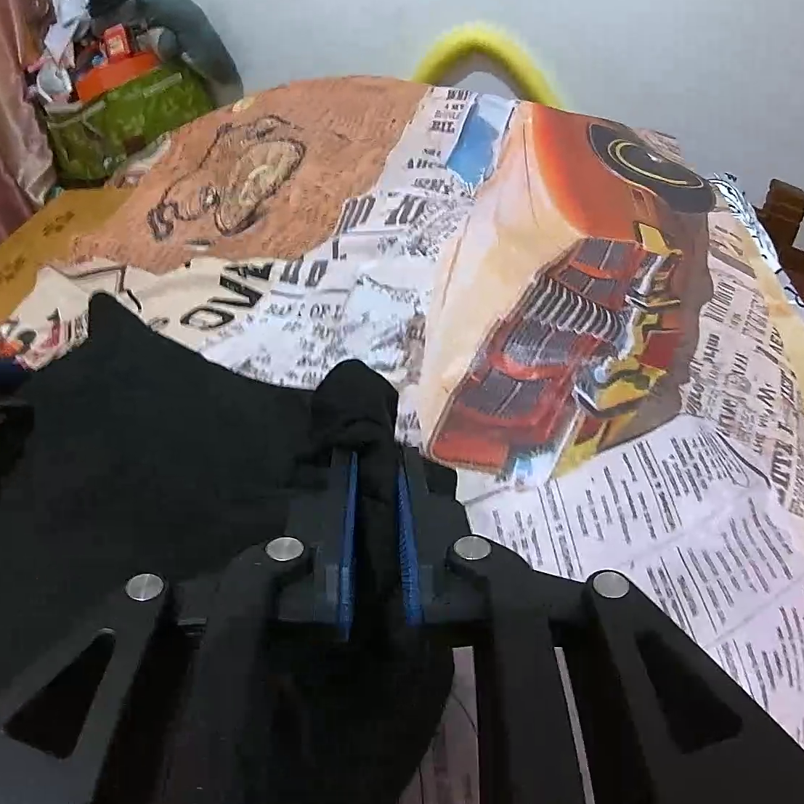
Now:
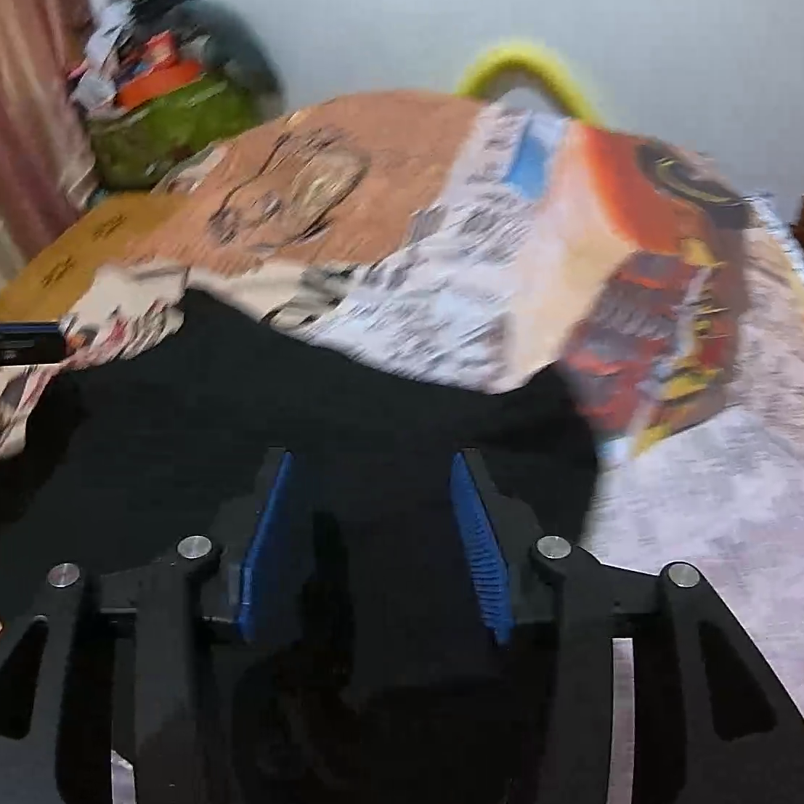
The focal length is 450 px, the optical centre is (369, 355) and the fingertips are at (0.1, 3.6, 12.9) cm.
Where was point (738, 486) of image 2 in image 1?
[684, 508]
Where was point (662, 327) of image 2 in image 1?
[601, 323]
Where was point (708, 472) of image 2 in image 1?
[648, 493]
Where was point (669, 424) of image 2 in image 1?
[604, 437]
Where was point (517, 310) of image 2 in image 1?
[437, 307]
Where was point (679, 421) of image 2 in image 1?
[616, 433]
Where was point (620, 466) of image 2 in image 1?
[542, 487]
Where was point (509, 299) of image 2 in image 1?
[430, 294]
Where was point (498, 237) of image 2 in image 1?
[427, 226]
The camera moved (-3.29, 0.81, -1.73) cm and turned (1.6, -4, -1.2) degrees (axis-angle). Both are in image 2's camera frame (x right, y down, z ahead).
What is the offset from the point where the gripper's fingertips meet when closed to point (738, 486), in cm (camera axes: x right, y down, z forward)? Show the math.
In image 1: (684, 508)
Lens distortion: too large to triangulate
Estimated depth ≈ 14.3 cm
Right of the camera ≈ 16.4 cm
Down from the camera ≈ 5.8 cm
From the fingertips = (right, down, depth) - fingertips = (16.4, 5.8, 14.3) - (0.1, 3.6, 12.9) = (16.3, 2.2, 1.4) cm
Between the fingers? no
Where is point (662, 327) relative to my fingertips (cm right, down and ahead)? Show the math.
In image 1: (601, 323)
Lens distortion: too large to triangulate
Estimated depth ≈ 21.9 cm
Right of the camera ≈ 16.8 cm
Down from the camera ≈ -1.6 cm
From the fingertips = (right, down, depth) - fingertips = (16.8, -1.6, 21.9) - (0.1, 3.6, 12.9) = (16.7, -5.2, 9.0) cm
Between the fingers? no
